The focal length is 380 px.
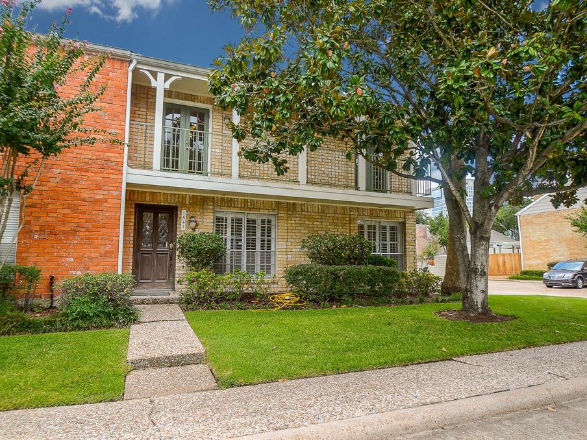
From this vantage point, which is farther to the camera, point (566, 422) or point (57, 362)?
point (57, 362)

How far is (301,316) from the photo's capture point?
7596 mm

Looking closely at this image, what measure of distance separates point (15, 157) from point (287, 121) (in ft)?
16.6

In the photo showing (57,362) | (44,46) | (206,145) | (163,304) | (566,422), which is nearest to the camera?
(566,422)

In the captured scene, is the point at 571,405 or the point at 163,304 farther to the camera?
the point at 163,304

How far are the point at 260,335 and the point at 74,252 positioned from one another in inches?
178

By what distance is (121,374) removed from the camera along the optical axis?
4195 millimetres

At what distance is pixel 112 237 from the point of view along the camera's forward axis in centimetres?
808

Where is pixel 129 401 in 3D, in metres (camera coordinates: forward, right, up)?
(3.55, -1.54, -1.70)

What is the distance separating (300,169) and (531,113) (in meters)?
5.47

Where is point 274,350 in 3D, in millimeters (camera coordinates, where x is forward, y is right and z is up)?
(5216, -263, -1781)

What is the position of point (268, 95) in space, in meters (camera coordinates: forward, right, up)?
(6.77, -0.45, 2.22)

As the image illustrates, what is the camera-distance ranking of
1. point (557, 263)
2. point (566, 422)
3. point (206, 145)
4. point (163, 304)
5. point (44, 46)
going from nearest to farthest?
point (566, 422), point (44, 46), point (163, 304), point (206, 145), point (557, 263)

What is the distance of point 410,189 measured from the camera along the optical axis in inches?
471

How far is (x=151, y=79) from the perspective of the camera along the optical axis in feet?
29.0

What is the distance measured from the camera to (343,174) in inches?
455

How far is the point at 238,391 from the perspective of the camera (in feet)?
12.5

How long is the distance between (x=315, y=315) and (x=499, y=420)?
4.43 meters

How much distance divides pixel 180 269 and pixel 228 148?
3468 mm

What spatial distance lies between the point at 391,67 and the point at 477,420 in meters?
7.42

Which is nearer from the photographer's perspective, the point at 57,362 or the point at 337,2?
the point at 57,362

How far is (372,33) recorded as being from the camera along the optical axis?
893 cm

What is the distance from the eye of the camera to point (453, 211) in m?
10.2
